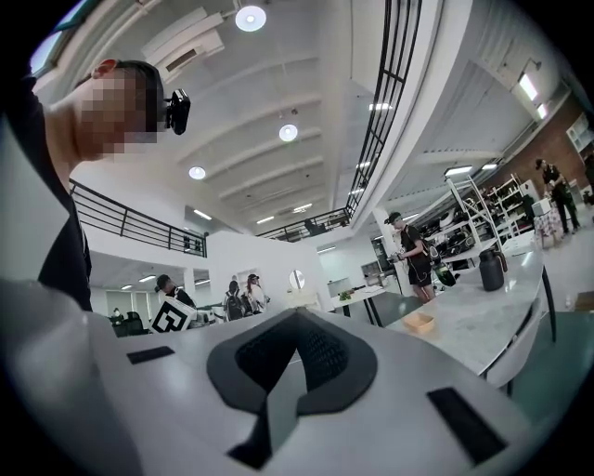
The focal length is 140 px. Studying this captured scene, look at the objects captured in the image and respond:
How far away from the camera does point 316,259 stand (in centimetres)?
411.1

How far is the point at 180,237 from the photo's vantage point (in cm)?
392.9

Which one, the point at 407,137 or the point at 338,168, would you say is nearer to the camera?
the point at 407,137

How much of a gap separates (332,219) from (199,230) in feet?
22.207

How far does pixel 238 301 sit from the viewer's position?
2.589m

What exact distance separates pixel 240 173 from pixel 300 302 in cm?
555.0

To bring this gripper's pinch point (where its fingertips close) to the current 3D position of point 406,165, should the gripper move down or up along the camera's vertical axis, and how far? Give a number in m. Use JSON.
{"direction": "up", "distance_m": 1.263}

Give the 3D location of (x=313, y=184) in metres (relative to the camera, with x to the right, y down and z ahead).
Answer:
(0.804, -2.962, 7.247)

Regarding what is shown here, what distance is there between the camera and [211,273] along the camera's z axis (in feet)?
14.160

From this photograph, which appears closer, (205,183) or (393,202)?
(393,202)

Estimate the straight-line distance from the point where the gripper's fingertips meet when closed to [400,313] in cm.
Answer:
313.8

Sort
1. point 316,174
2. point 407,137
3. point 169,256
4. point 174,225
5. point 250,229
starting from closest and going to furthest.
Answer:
point 407,137, point 169,256, point 174,225, point 316,174, point 250,229

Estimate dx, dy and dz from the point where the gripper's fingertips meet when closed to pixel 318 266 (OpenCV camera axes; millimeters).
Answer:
(607, 739, 3929)

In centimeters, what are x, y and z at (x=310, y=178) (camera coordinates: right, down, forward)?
(62.1, -310.3, 684.3)

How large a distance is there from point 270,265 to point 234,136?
14.890 ft

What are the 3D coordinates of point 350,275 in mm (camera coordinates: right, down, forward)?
(2288, 1597, 5851)

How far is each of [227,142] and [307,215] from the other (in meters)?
6.126

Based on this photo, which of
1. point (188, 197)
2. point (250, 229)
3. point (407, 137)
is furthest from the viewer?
point (250, 229)

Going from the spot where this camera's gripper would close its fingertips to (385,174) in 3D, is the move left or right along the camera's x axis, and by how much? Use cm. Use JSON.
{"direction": "right", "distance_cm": 169.6}

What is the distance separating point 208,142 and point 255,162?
1972 mm

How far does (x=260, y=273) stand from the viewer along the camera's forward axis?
13.332ft

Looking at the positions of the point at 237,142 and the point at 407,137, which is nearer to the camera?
the point at 407,137

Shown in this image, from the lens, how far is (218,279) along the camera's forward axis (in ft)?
13.720

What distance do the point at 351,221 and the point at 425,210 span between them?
336.4 cm

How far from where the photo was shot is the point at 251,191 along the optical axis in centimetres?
660.2

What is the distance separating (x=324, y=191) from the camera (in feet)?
26.189

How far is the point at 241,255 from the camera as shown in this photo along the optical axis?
4276mm
